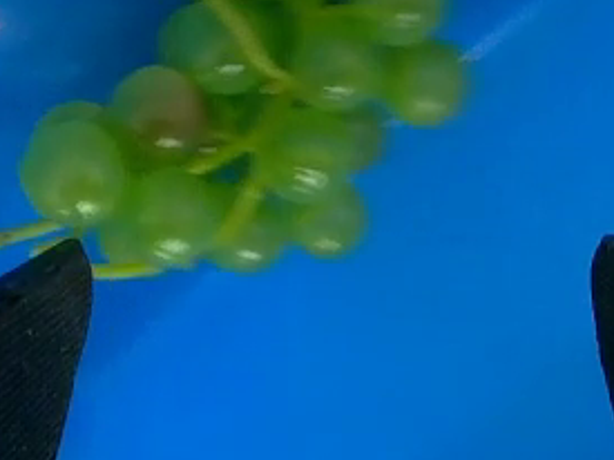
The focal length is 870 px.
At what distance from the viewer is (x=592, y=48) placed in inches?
7.49

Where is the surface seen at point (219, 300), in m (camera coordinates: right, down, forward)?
(-0.023, 0.018, 0.235)

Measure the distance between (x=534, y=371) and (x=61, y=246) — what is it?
0.323 feet

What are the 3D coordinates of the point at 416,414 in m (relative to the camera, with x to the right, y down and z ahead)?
(0.024, 0.040, 0.197)

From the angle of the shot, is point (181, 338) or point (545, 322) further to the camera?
point (181, 338)

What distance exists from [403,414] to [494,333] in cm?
2.8

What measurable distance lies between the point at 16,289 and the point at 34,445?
0.022 metres

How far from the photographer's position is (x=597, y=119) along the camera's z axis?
187 mm

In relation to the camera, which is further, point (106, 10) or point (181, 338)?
point (181, 338)

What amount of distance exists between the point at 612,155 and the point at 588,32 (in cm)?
2.9

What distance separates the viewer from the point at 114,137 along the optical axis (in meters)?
0.162

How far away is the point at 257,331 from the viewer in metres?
0.227

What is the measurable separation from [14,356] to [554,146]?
0.123m

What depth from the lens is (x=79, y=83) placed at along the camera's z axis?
193mm

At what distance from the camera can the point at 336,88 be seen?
0.162m

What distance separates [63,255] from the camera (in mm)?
142

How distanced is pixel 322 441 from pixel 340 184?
0.220ft

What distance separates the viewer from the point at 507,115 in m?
0.200

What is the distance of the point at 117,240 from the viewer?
169 mm

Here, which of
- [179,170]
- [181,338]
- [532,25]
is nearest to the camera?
[179,170]

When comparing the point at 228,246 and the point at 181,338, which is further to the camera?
the point at 181,338

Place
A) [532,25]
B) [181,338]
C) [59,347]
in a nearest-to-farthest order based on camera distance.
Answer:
[59,347] < [532,25] < [181,338]

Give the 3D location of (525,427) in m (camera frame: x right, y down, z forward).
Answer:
(0.044, 0.040, 0.181)
